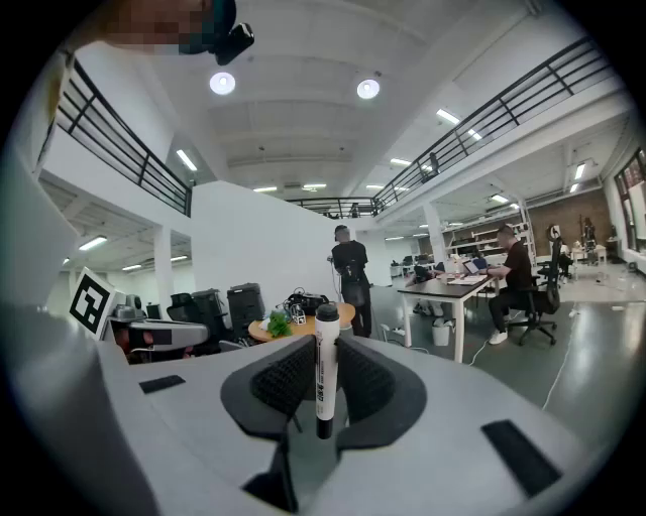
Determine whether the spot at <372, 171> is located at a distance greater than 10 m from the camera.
Nope.
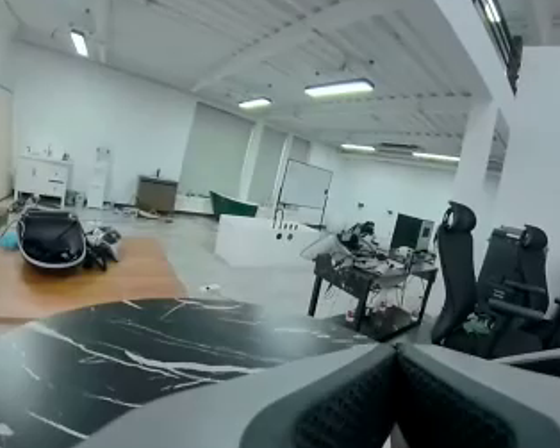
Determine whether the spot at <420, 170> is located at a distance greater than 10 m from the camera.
Nope.
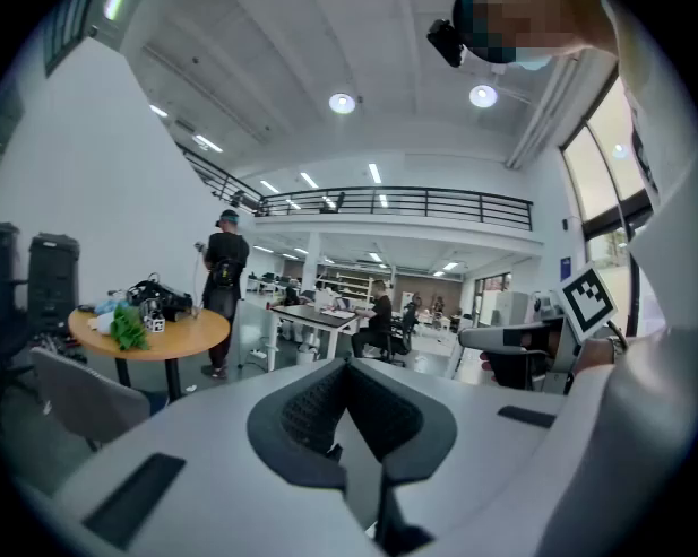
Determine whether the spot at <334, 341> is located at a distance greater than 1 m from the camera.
Yep.
